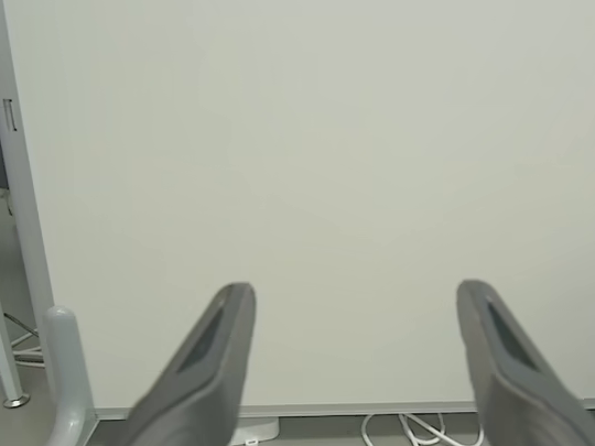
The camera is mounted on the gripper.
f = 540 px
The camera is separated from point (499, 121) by 25 inches.
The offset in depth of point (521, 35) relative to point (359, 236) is -4 inches.
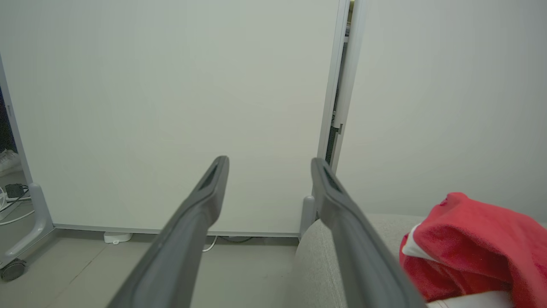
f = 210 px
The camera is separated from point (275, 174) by 28 inches.
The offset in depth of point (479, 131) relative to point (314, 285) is 13 inches.
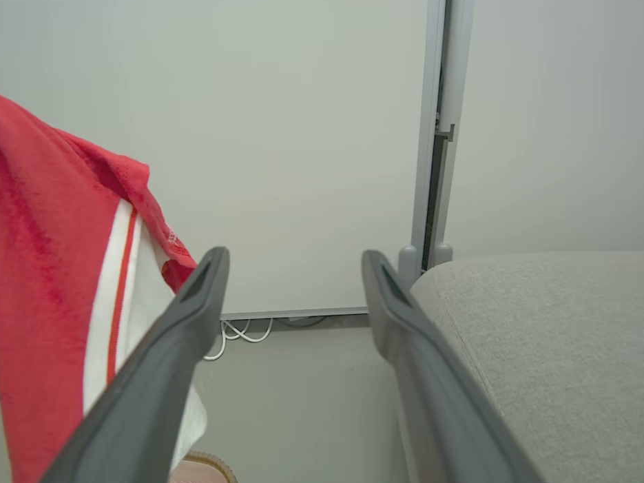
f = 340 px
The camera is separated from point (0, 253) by 5 inches.
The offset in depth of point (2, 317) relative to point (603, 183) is -24 inches.
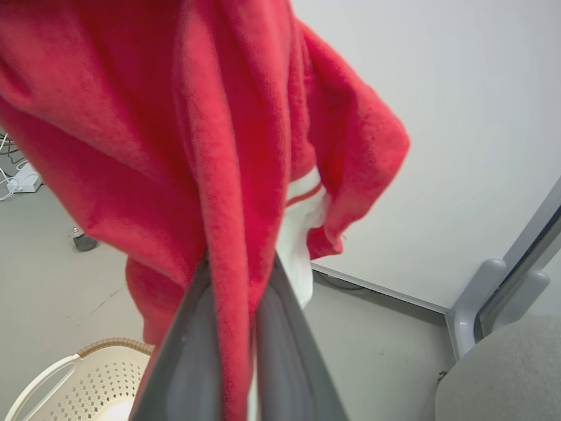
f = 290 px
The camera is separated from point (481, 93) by 19 inches.
